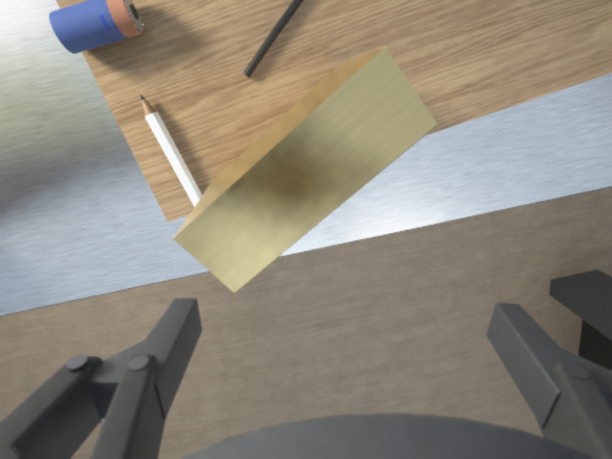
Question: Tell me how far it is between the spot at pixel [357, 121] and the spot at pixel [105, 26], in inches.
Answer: 7.4 inches

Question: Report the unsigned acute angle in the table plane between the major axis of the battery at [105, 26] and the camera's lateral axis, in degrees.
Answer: 16°

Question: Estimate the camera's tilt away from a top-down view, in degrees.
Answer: 22°

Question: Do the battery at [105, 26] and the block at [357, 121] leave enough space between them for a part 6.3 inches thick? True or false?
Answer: false

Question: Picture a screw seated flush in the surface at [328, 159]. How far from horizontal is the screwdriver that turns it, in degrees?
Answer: 90°

